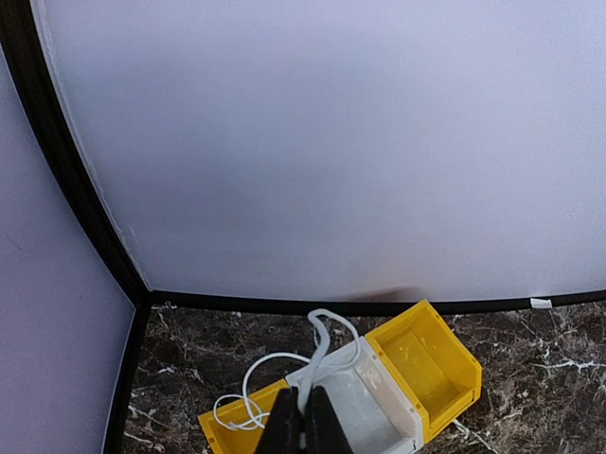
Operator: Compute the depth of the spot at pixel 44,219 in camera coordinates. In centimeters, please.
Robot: 30.8
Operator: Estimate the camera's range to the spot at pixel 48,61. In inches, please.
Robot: 9.5
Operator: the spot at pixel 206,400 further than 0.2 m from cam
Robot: Yes.
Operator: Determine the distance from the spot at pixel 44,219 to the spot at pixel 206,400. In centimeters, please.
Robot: 33.2
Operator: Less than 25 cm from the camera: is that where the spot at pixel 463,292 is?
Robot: No.
